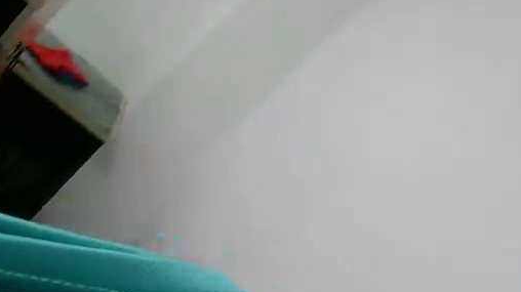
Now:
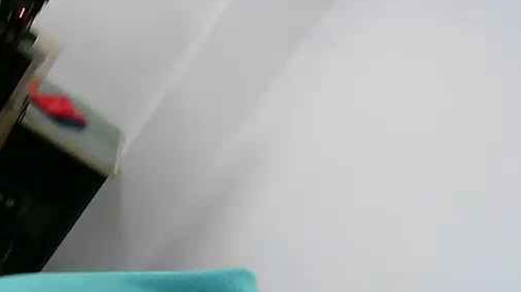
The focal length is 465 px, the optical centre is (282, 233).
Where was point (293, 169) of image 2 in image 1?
[311, 169]
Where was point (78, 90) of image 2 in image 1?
[80, 44]
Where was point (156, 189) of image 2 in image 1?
[151, 166]
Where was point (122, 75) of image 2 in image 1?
[131, 34]
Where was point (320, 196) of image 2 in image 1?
[340, 206]
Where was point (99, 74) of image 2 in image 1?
[106, 30]
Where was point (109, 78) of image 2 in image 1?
[116, 36]
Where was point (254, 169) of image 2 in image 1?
[265, 162]
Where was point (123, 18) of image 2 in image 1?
out of view
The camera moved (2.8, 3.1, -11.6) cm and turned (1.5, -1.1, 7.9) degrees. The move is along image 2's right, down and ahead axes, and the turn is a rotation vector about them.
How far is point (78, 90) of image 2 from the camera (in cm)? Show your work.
Same point in image 1: (80, 44)
Lens distortion: small
Without the rotation = (80, 44) rotated by (-1.5, 1.1, -7.9) degrees = (70, 88)
Shift in x = 70 − 78 = -8 px, too small to triangulate
Depth ≈ 141.0 cm
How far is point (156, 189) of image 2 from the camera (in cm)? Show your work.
Same point in image 1: (151, 166)
Lens distortion: small
Without the rotation = (151, 166) rotated by (-1.5, 1.1, -7.9) degrees = (154, 197)
Shift in y = 197 − 189 = 8 px, too small to triangulate
Depth ≈ 126.7 cm
